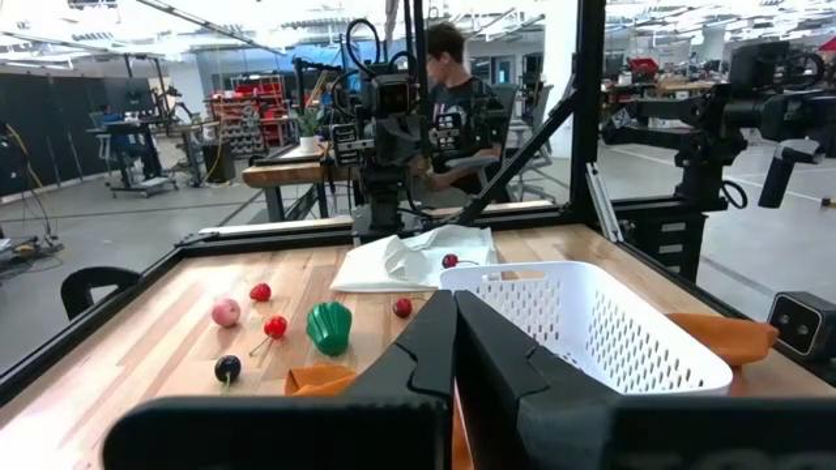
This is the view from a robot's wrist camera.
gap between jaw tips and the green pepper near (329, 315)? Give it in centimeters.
34.8 centimeters

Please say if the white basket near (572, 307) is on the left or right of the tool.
right

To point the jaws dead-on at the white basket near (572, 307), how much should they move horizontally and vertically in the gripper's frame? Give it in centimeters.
13.3 centimeters right, 14.3 centimeters down

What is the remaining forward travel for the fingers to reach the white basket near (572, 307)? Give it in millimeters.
258 millimeters

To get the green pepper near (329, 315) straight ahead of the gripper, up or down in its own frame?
down

